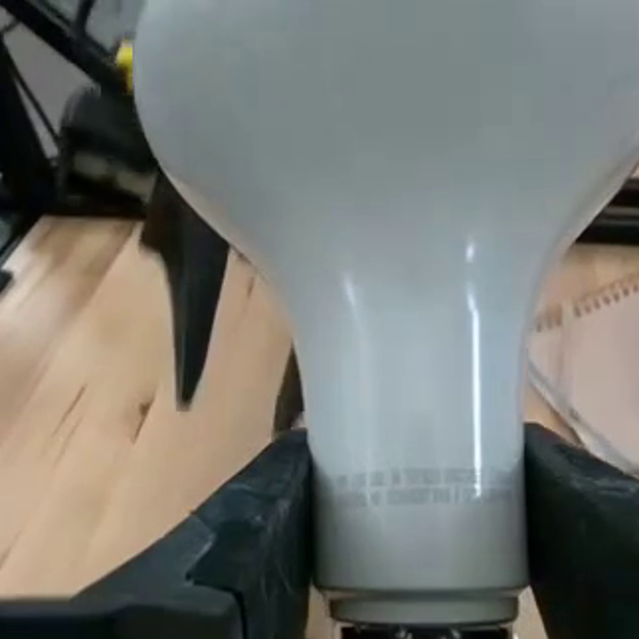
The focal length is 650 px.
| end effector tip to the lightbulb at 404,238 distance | 41 millimeters |
